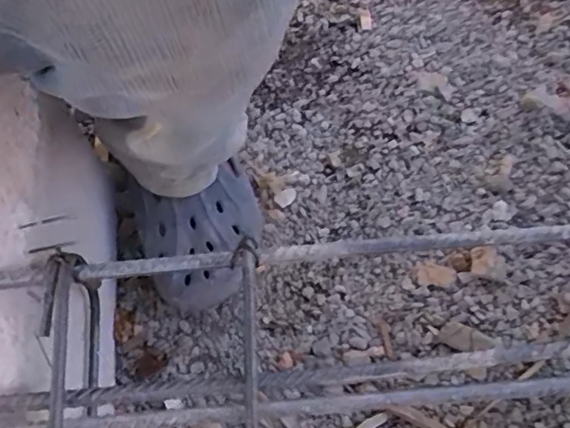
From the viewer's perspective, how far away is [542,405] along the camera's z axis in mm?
520

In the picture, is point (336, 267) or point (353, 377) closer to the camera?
point (353, 377)

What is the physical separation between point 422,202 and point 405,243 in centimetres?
25.8

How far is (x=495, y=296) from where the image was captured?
55.0 cm

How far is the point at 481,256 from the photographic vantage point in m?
0.545

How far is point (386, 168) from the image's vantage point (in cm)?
59.3

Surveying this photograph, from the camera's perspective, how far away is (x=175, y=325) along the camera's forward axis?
54.0cm

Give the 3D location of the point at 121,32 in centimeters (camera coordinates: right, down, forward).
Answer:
(-4.8, -5.3, 17.4)

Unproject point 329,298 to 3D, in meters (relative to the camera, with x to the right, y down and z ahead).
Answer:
(0.042, 0.079, 0.553)

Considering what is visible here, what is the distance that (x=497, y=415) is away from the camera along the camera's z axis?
0.517 metres

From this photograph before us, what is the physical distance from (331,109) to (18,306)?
377 millimetres

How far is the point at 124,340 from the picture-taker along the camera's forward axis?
0.537 meters

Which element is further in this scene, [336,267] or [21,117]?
[336,267]

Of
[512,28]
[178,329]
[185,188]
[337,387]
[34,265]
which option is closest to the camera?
[337,387]

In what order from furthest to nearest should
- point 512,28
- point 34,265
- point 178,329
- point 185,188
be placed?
point 512,28 → point 178,329 → point 185,188 → point 34,265

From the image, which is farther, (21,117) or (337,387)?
(21,117)

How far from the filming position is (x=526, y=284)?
55.3 cm

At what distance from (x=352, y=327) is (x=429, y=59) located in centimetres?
30.3

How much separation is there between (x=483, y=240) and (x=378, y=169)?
0.834 feet

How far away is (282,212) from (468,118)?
0.220m

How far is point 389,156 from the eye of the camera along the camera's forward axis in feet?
1.969

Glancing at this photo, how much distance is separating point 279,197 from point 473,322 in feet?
0.712

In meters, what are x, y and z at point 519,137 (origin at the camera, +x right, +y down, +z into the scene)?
(0.244, -0.079, 0.606)
